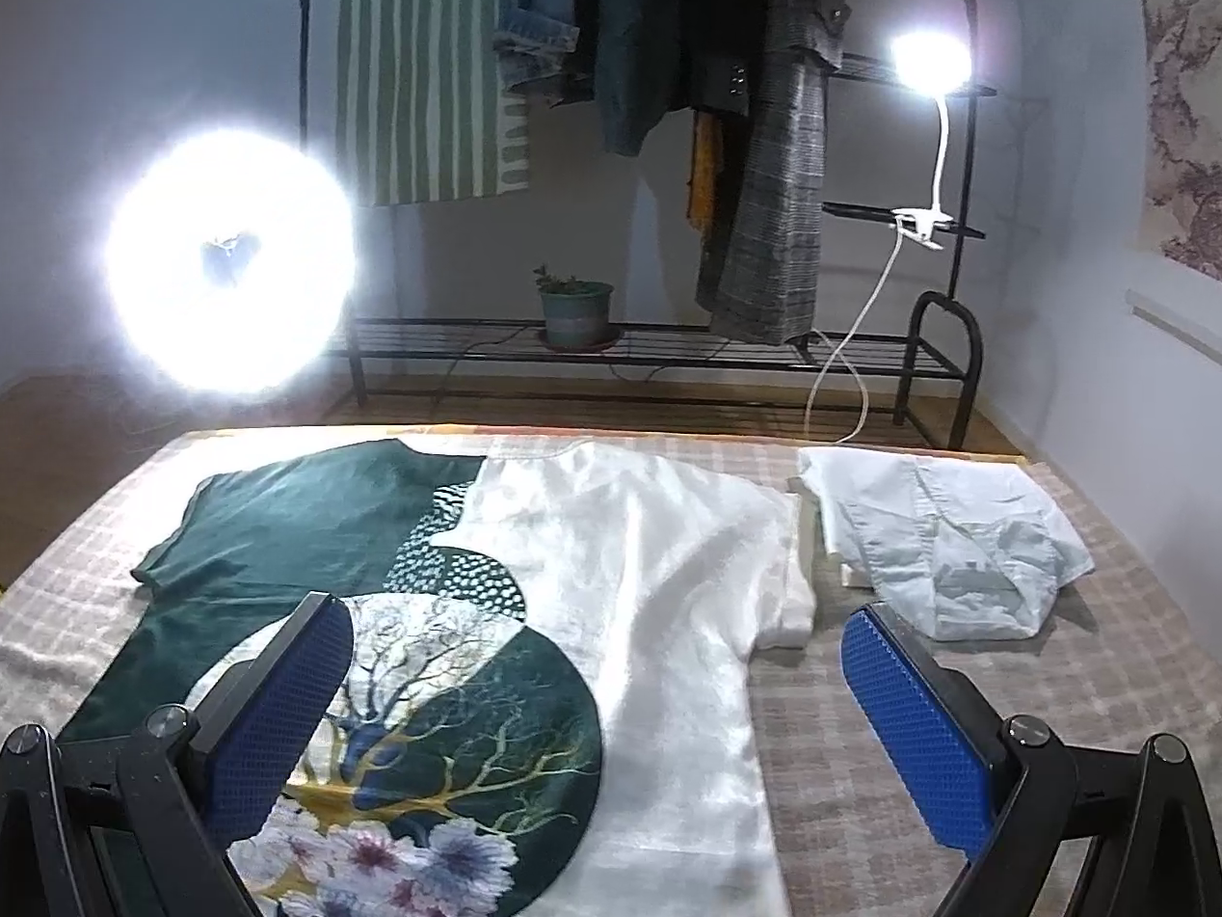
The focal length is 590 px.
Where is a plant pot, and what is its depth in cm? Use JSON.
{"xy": [574, 315], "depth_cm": 117.0}
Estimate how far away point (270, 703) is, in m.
0.077
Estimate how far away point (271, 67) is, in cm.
113.0
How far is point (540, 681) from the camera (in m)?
0.354
